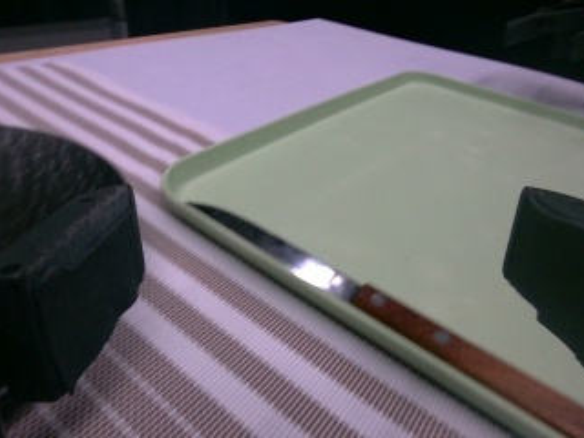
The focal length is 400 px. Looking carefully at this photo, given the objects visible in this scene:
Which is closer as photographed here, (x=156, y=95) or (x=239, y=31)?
(x=156, y=95)

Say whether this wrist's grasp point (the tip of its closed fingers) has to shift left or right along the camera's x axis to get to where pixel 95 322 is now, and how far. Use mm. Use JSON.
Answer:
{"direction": "left", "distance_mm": 43}

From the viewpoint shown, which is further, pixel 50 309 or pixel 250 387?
pixel 250 387

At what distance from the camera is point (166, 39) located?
518mm

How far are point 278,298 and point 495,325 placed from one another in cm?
9.5

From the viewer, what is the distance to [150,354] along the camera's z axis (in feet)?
0.475

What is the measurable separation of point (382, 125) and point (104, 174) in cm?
23.1

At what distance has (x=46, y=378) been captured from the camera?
2.51 inches

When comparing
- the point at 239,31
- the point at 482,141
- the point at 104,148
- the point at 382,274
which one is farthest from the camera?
the point at 239,31

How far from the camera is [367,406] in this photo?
13.8cm

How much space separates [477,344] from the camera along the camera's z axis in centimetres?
16.0

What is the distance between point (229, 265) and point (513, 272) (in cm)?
12.8

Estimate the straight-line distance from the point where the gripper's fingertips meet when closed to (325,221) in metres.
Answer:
0.112

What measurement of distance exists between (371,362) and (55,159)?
7.39 inches

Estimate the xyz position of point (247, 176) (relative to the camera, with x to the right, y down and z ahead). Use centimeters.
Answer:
(-2.8, -2.7, 24.8)

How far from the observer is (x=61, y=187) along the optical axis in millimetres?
195

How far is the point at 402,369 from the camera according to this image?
15.2 centimetres

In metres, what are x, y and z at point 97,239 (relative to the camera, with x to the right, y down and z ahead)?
(-0.037, 0.004, 0.076)

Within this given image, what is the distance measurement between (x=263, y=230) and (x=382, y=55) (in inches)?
18.68

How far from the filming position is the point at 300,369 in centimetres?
14.7

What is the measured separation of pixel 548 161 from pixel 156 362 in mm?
328

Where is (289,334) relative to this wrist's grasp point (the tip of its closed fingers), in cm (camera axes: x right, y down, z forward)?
(-0.7, 5.1, 5.2)

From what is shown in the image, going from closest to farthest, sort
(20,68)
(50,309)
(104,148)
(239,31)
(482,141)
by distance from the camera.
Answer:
(50,309) < (104,148) < (482,141) < (20,68) < (239,31)

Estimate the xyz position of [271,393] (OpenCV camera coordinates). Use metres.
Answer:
(-0.007, 0.061, 0.138)

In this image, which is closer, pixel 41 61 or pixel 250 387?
pixel 250 387

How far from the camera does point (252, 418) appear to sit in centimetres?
13.0

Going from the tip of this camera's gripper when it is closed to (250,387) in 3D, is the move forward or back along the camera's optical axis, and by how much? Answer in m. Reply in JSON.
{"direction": "forward", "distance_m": 0.032}
